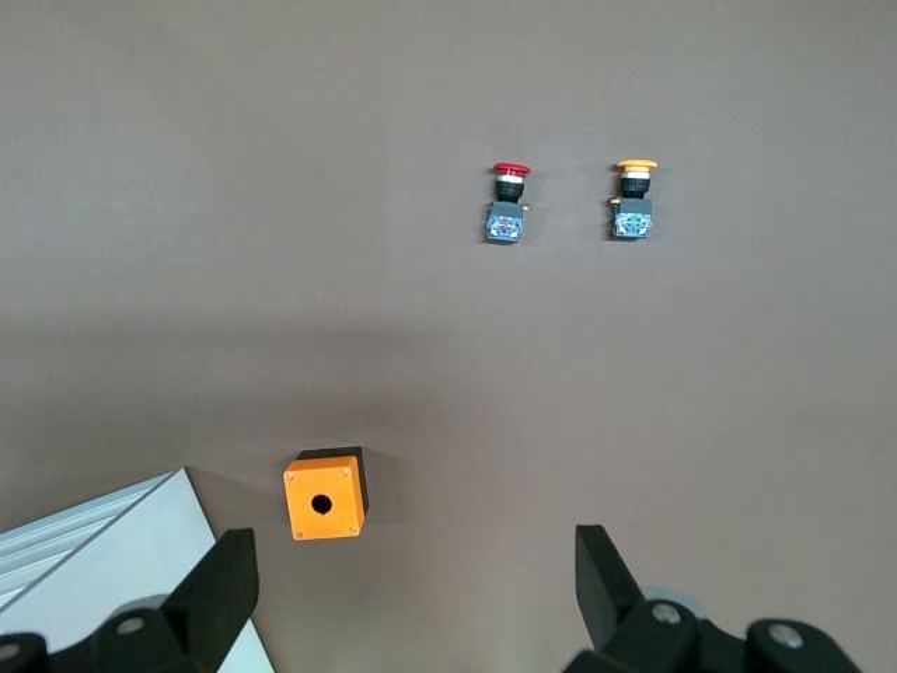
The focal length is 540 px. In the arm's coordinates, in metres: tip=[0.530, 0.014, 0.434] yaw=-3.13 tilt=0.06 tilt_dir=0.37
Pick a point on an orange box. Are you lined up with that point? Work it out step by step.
Orange box: pixel (325, 484)
Spot straight below the gripper: (459, 338)
Error right in the picture ≈ -0.140 m
Error up in the picture ≈ -0.144 m
Picture right, in the arm's axes = (cos(yaw), sin(yaw)) = (cos(-3.13), sin(-3.13)) = (-1.000, -0.012)
Picture up, in the arm's axes = (-sin(yaw), cos(yaw)) = (0.012, -1.000)
Move = error right × picture right + error up × picture up = -0.140 × (-1.000, -0.012) + (-0.144) × (0.012, -1.000) = (0.138, 0.146) m
Target = tip + move = (0.530, 0.014) + (0.138, 0.146) = (0.668, 0.160) m
Length of the move = √(0.138² + 0.146²) = 0.201 m
Lined up (within 0.02 m)? 0.201 ≥ 0.02, so no
